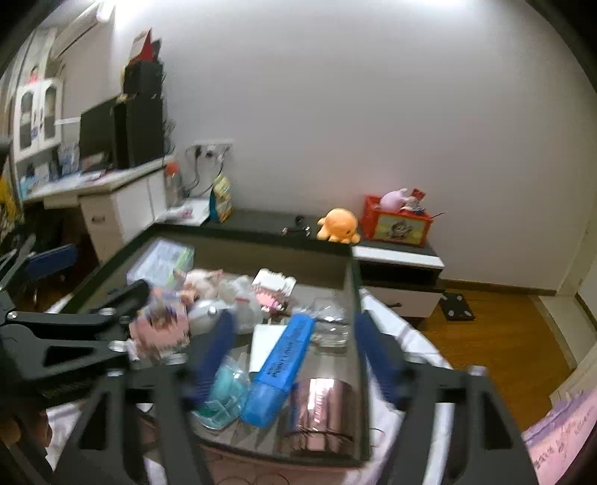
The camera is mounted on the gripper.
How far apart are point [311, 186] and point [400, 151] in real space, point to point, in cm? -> ~51.2 cm
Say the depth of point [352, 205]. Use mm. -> 1194 mm, roughly.
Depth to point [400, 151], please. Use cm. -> 100.7 cm, roughly.
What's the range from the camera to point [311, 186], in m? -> 1.164 m, roughly.
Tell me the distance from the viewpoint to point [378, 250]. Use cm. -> 97.5 cm from the camera.
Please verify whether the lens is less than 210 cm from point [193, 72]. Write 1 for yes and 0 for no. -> 1
